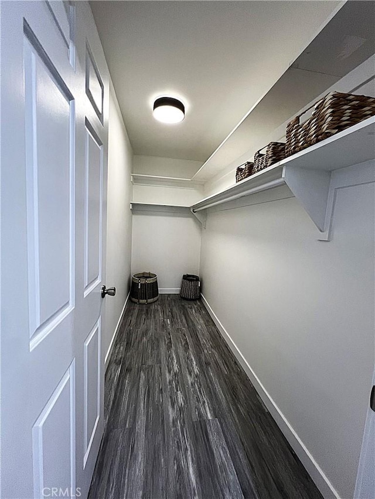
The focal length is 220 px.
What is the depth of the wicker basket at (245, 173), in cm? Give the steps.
Endpoints: (252, 162), (236, 182)
Real size ~ 22.2 cm
Apparent size = sqrt((252 - 236)**2 + (182 - 162)**2) = 26 px
Depth = focal length * real size / apparent size = 220 * 22.2 / 26 = 187.8 cm
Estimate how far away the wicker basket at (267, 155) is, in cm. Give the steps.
Endpoints: (253, 163), (285, 146)
Real size ~ 22.5 cm
Apparent size = sqrt((285 - 253)**2 + (163 - 146)**2) = 36 px
Depth = focal length * real size / apparent size = 220 * 22.5 / 36 = 137.5 cm
